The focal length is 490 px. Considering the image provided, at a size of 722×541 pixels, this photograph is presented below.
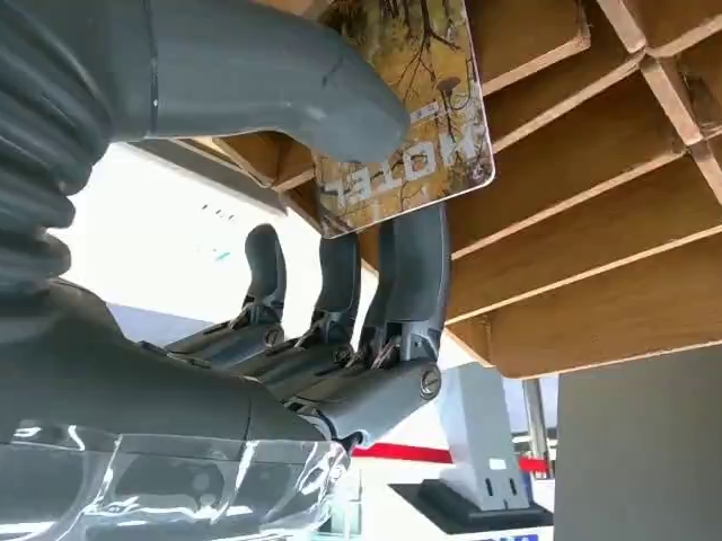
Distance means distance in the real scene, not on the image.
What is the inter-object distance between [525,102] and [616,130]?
31mm

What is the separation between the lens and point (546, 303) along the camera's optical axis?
178 mm

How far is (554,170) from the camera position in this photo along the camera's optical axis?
138mm

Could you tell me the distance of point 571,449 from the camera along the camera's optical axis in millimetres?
240

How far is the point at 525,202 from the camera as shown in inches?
5.59

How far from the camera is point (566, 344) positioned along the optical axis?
168 millimetres

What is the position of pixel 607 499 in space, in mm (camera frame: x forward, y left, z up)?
(217, -115, -107)

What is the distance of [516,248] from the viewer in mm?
166

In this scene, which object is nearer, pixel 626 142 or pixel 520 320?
pixel 626 142

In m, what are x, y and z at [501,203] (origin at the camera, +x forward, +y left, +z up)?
(0.148, -0.044, 0.021)

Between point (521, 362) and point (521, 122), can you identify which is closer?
point (521, 122)

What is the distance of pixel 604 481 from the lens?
0.221 meters

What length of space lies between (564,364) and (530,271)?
1.47 inches

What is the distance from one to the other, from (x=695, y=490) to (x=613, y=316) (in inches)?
3.98

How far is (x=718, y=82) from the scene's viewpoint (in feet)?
0.347

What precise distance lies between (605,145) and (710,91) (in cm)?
2.7

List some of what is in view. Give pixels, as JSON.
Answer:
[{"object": "hotel card", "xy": [408, 113]}]

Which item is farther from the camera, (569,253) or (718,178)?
(569,253)
